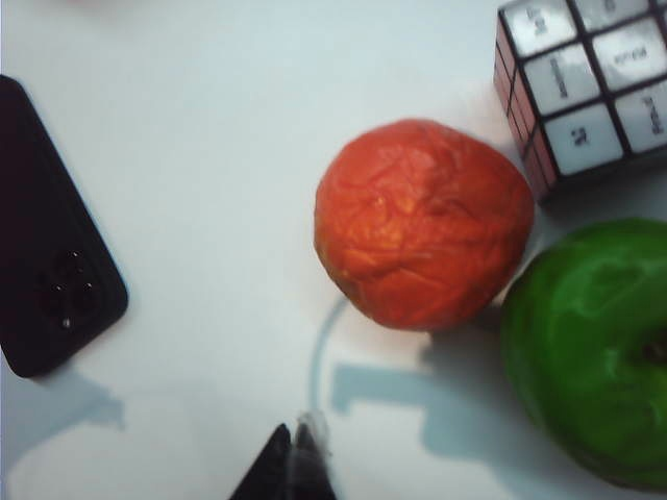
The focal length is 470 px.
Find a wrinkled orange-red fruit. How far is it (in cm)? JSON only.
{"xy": [424, 210], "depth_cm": 13.2}
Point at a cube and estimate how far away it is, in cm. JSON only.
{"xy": [579, 72], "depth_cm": 13.3}
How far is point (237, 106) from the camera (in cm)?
23.0
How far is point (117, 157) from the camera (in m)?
0.25
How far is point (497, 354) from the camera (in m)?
0.19
